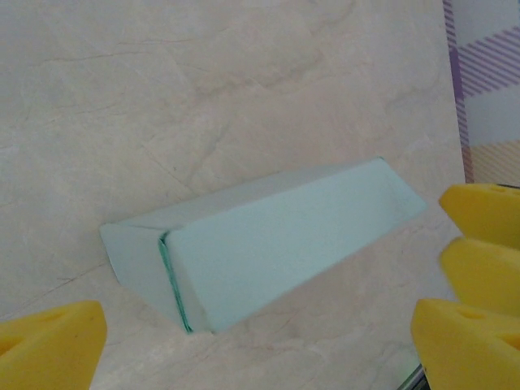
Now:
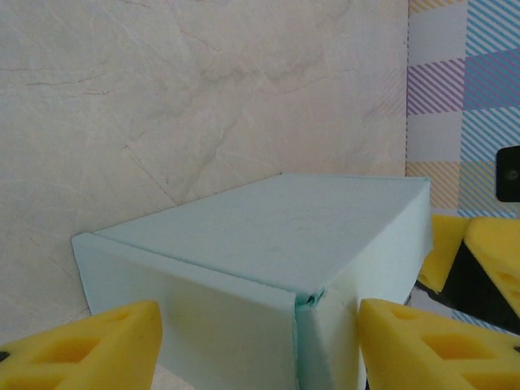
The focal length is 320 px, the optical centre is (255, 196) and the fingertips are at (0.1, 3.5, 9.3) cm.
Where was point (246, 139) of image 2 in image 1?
[244, 135]
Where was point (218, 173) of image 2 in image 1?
[219, 161]
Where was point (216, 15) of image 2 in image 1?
[206, 47]
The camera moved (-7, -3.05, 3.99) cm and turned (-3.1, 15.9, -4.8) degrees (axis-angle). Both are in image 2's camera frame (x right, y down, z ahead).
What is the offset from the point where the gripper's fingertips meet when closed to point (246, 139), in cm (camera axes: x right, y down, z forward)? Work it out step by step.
Same point in image 1: (244, 135)
Lens distortion: small
With the camera's turn undone = (244, 135) rotated by (3.1, -15.9, 4.8) degrees = (158, 109)
Disparity in x = 158 - 246 = -88 px
Pixels from centre = 158 - 255 = -97 px
Depth = (focal length * move right - pixels from centre * move ahead) / disparity = (320 * (-7) - (-97) * 3.99) / (-88) = (-2240 - (-387.03)) / (-88) = -1852.97 / (-88) = 21.1 cm
Right of the camera = (x - centre x) * depth / focal length = (246 - 255) * 21.1 / 320 = -0.6 cm
Down from the camera = (y - centre y) * depth / focal length = (139 - 196) * 21.1 / 320 = -3.8 cm
From the fingertips = (right, down, depth) - fingertips = (-0.6, -3.8, 21.1) - (0.1, 3.5, 9.3) = (-0.7, -7.3, 11.8) cm
Between the fingers? no
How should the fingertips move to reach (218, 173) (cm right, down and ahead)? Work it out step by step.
Same point in image 1: (219, 161)
Lens distortion: small
With the camera's turn undone = (219, 161) rotated by (3.1, -15.9, 4.8) degrees = (127, 133)
Disparity in x = 127 - 218 = -91 px
Pixels from centre = 127 - 255 = -128 px
Depth = (focal length * move right - pixels from centre * move ahead) / disparity = (320 * (-7) - (-128) * 3.99) / (-91) = (-2240 - (-510.72)) / (-91) = -1729.28 / (-91) = 19.0 cm
Right of the camera = (x - centre x) * depth / focal length = (218 - 255) * 19.0 / 320 = -2.2 cm
Down from the camera = (y - centre y) * depth / focal length = (173 - 196) * 19.0 / 320 = -1.4 cm
From the fingertips = (right, down, depth) - fingertips = (-2.2, -1.4, 19.0) - (0.1, 3.5, 9.3) = (-2.3, -4.9, 9.7) cm
Between the fingers? no
